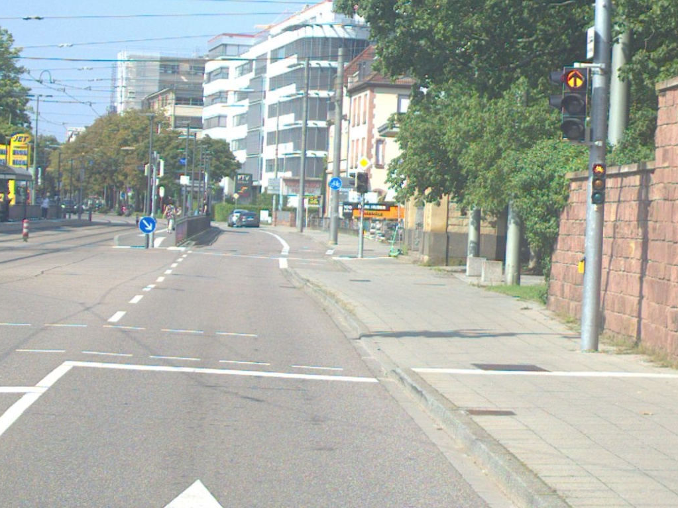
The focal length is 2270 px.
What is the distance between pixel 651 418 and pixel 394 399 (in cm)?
331

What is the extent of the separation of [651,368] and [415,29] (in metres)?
17.0

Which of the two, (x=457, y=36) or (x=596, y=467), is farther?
(x=457, y=36)

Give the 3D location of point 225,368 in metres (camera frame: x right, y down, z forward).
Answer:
(-1.05, 1.04, 20.81)

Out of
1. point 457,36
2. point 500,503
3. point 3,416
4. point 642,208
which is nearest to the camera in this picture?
point 500,503

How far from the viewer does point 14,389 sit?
17.6 meters

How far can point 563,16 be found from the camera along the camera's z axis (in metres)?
36.1

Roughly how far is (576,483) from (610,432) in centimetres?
290

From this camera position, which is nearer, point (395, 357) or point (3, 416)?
point (3, 416)

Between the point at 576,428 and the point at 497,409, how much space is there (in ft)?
5.67

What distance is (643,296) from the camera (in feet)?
88.3

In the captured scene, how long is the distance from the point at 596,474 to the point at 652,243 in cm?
1453

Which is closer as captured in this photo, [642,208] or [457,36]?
[642,208]

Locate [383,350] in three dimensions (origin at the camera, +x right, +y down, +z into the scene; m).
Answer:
(0.49, 1.06, 25.06)

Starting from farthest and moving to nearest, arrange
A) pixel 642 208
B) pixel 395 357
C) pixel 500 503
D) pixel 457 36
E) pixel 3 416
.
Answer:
pixel 457 36 → pixel 642 208 → pixel 395 357 → pixel 3 416 → pixel 500 503

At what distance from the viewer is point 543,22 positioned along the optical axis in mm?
36798

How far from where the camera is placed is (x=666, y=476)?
12.2m

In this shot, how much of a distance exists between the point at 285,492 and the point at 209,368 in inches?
341

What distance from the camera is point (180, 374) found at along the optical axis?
19.8 m

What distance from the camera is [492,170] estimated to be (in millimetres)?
52620

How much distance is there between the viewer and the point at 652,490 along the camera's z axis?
11496mm

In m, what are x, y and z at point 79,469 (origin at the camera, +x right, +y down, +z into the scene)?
(-1.48, 1.22, 12.94)

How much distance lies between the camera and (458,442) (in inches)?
591
